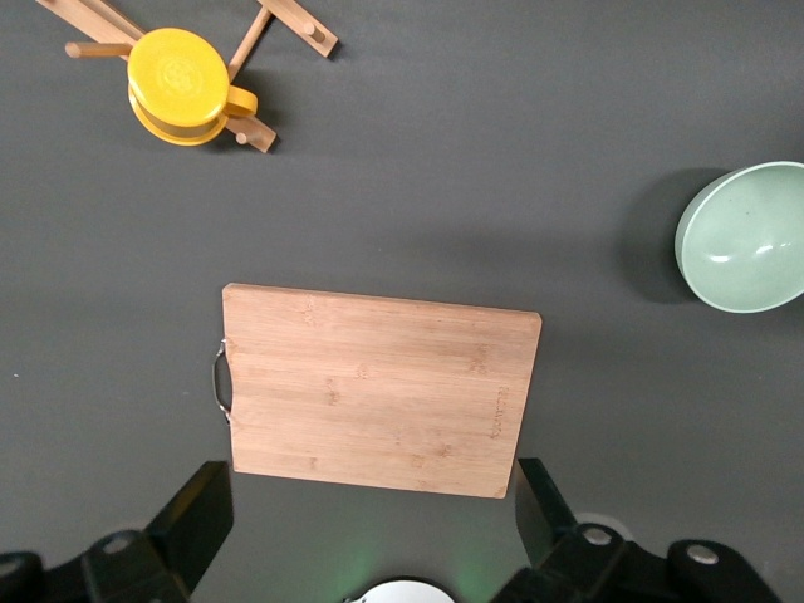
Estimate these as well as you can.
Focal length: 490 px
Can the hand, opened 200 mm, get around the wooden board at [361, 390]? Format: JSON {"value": false}
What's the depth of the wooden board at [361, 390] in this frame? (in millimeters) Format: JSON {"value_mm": 536}
